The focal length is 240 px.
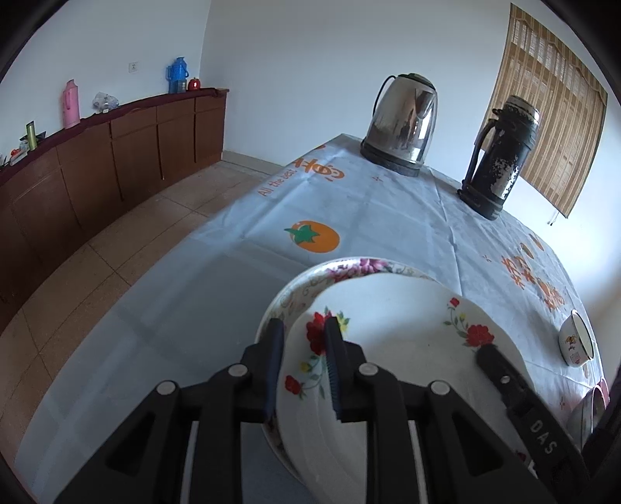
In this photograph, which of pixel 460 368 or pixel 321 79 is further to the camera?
pixel 321 79

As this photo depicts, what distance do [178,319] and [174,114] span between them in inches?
76.27

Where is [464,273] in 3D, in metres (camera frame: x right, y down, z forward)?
(0.213, 0.011, 0.263)

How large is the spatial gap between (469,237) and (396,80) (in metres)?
0.384

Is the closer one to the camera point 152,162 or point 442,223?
point 442,223

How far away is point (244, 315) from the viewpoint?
0.551ft

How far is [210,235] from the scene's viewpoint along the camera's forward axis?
219 mm

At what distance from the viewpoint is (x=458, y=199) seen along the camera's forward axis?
47.7 cm

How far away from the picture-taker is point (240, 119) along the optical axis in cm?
188.9

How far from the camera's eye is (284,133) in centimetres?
184.6

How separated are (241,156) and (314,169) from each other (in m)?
2.083

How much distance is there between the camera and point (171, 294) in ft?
0.542

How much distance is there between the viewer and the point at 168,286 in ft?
0.557

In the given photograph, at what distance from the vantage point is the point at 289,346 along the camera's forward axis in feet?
0.351

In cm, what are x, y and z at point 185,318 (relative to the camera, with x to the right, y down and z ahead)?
(-8.5, 3.9, 15.4)

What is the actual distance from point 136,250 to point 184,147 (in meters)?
1.023

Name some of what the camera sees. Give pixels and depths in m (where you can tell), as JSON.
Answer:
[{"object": "dark thermos", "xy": [500, 155]}, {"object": "steel kettle", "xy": [399, 128], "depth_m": 0.434}, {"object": "tiled floor", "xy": [116, 252], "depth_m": 1.162}, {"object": "metal bowl", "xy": [586, 415]}]

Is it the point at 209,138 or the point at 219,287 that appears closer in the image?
the point at 219,287
